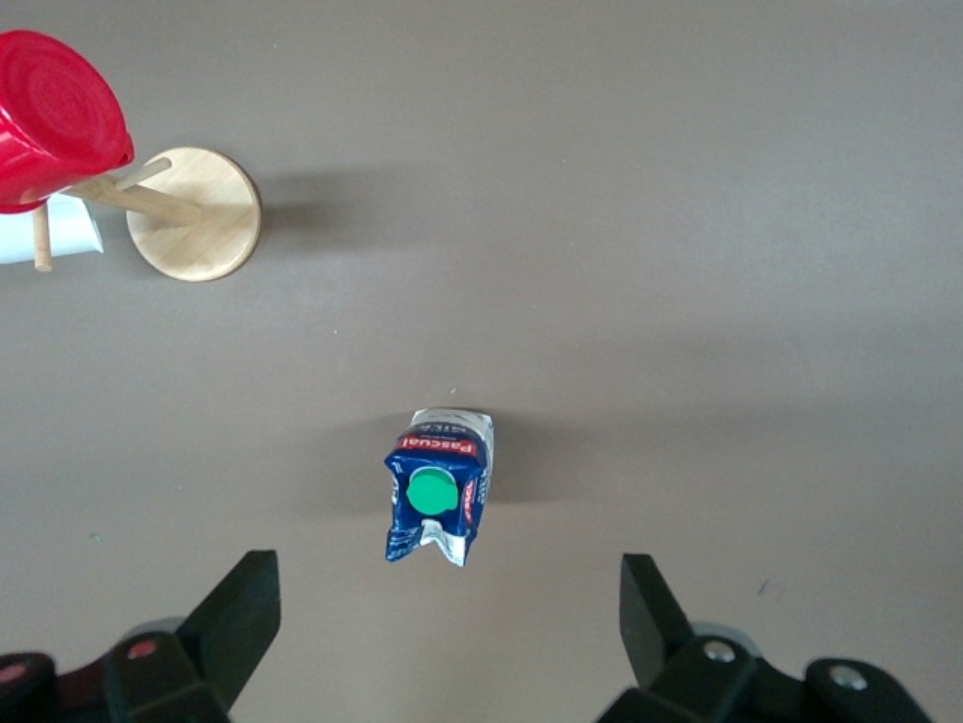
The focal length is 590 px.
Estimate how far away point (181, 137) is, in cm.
55.5
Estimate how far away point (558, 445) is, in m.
0.592
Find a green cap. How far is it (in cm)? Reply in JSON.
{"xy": [432, 490], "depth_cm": 39.5}
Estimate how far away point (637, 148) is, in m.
0.555
